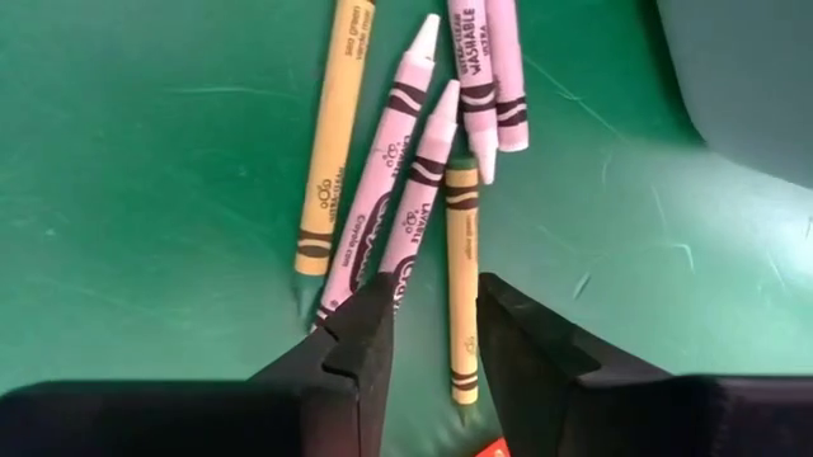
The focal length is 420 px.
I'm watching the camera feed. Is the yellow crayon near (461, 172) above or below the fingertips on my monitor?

In the picture, the yellow crayon near (461, 172) is above the fingertips.

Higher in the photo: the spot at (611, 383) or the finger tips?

In the photo, the finger tips appear higher than the spot at (611, 383).

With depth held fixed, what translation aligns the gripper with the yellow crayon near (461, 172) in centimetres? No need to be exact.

1 centimetre to the right / 3 centimetres up.

